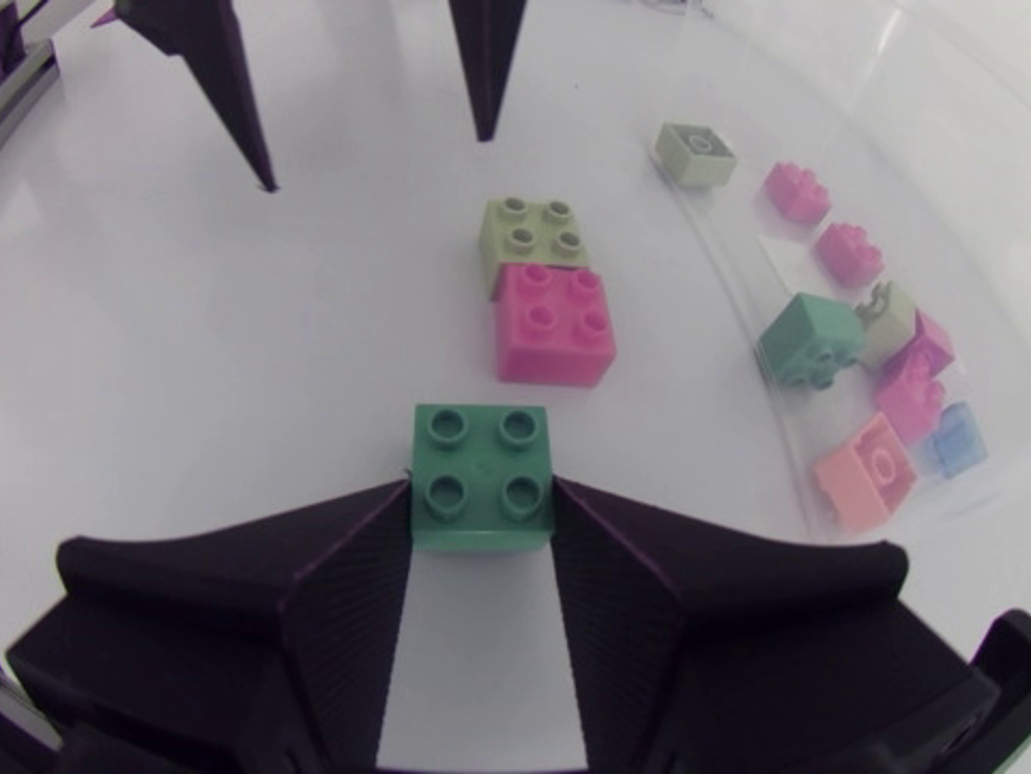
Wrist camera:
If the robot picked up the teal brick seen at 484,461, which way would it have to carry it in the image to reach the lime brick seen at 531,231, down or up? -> up
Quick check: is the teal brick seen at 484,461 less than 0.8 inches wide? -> no
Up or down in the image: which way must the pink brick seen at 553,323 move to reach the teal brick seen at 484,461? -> down
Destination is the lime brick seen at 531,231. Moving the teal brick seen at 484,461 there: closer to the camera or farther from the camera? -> farther
